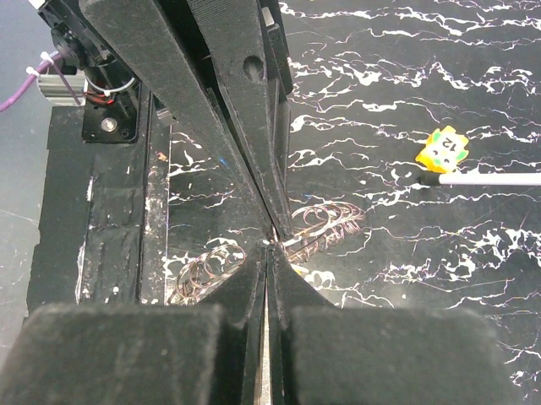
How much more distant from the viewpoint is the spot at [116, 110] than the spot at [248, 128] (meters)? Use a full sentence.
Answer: The front-to-back separation from the spot at [248, 128] back to the spot at [116, 110] is 0.305 m.
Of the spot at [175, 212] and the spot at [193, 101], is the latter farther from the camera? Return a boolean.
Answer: False
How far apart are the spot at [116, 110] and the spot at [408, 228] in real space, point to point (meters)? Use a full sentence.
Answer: The real-world distance between the spot at [116, 110] and the spot at [408, 228] is approximately 0.418 m.
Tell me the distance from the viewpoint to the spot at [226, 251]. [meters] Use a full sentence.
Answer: From the lens, the spot at [226, 251] is about 0.405 m away.
